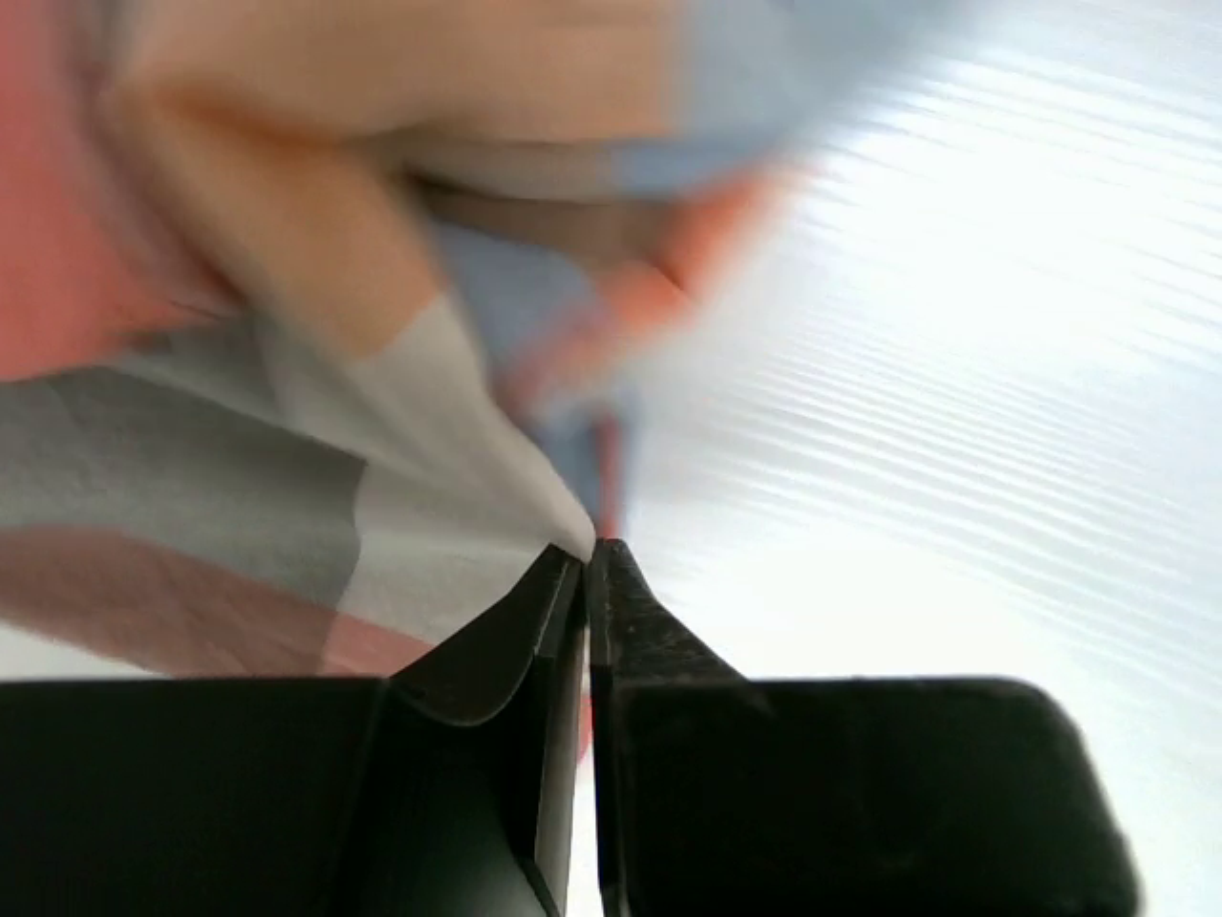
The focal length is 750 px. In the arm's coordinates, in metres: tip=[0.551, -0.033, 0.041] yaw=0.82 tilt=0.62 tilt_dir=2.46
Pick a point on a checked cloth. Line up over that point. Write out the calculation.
Checked cloth: at (289, 383)
Where the gripper would land: (595, 515)
Gap right in the image: about -0.060 m
Gap up in the image: about 0.033 m
Image right, in the arm's axes = (cos(yaw), sin(yaw)) = (cos(0.82), sin(0.82)) = (0.682, 0.731)
Image up, in the arm's axes = (-sin(yaw), cos(yaw)) = (-0.731, 0.682)
Move = gap right * image right + gap up * image up = -0.060 * (0.682, 0.731) + 0.033 * (-0.731, 0.682) = (-0.065, -0.021) m
Target = tip + move = (0.551, -0.033) + (-0.065, -0.021) = (0.486, -0.054) m
Distance to move = sqrt((-0.065)^2 + (-0.021)^2) = 0.068 m
Lined up before moving (within 0.02 m)? 0.068 >= 0.02, so no
